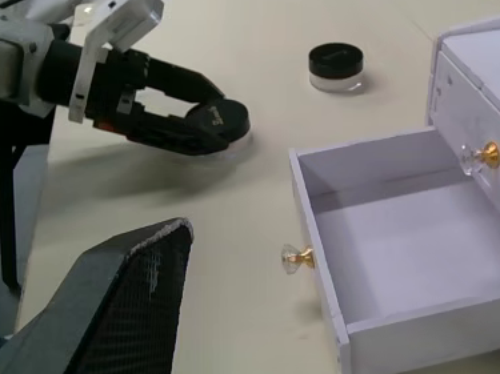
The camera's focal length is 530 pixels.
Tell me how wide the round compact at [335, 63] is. 5.2cm
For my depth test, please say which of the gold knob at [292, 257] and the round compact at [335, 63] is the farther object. The round compact
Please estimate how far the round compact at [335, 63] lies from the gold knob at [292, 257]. 26.0cm
